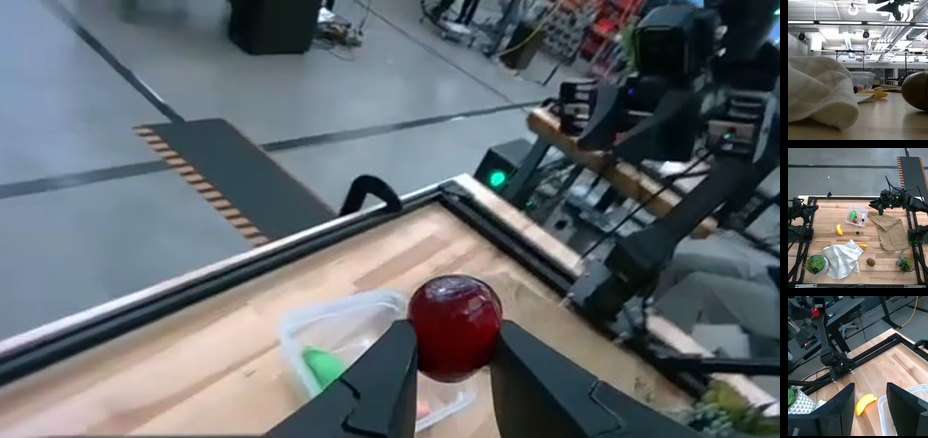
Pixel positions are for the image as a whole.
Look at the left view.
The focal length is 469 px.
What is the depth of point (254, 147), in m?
2.43
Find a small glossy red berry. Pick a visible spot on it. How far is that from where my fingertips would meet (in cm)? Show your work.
Where the fingertips would meet: pixel (461, 344), depth ≈ 11.0 cm
Small glossy red berry: pixel (456, 323), depth ≈ 9.5 cm
Forward = object depth - fingertip depth = 9.5 - 11.0 = -1.5 cm
Right of the fingertips ≈ -0.2 cm
Down from the fingertips ≈ -0.7 cm
Distance = √(forward² + right² + down²) = √((-1.5)² + (-0.2)² + (-0.7)²) = 1.7 cm
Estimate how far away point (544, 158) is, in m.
1.93
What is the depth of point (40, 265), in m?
1.43
